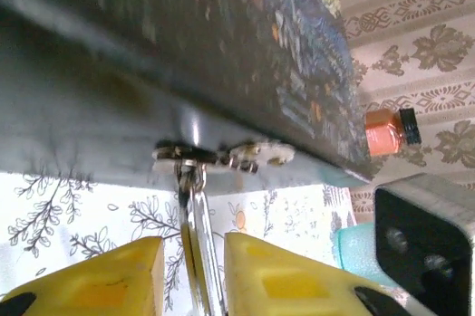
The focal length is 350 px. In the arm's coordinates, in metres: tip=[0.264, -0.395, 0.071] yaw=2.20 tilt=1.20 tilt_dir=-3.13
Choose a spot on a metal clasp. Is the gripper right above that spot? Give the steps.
Metal clasp: pixel (221, 154)
Going straight down, the gripper lands at: (194, 251)
Offset right in the image ≈ -0.009 m (as if seen from straight overhead; perspective puts the point's pixel right of the landing spot)
Offset up in the image ≈ 0.022 m
Image right, in the arm's axes = (cos(yaw), sin(yaw)) = (cos(2.20), sin(2.20)) = (-0.589, 0.808)
Image up, in the arm's axes = (-sin(yaw), cos(yaw)) = (-0.808, -0.589)
Move = offset right · image right + offset up · image up = -0.009 · (-0.589, 0.808) + 0.022 · (-0.808, -0.589) = (-0.012, -0.020) m
New position = tip + move = (0.264, -0.395) + (-0.012, -0.020) = (0.252, -0.415) m
Length of the move = √((-0.012)² + (-0.020)²) = 0.023 m
Lined up (within 0.02 m)? 0.023 ≥ 0.02, so no
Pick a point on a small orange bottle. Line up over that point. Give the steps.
Small orange bottle: pixel (384, 133)
Going straight down, the gripper lands at: (194, 251)
Offset right in the image ≈ 0.330 m
Offset up in the image ≈ 0.134 m
Image right, in the arm's axes = (cos(yaw), sin(yaw)) = (cos(2.20), sin(2.20)) = (-0.589, 0.808)
Image up, in the arm's axes = (-sin(yaw), cos(yaw)) = (-0.808, -0.589)
Move = offset right · image right + offset up · image up = 0.330 · (-0.589, 0.808) + 0.134 · (-0.808, -0.589) = (-0.303, 0.188) m
New position = tip + move = (0.264, -0.395) + (-0.303, 0.188) = (-0.039, -0.207) m
Length of the move = √((-0.303)² + 0.188²) = 0.357 m
Already lined up (within 0.02 m)? 0.357 ≥ 0.02, so no
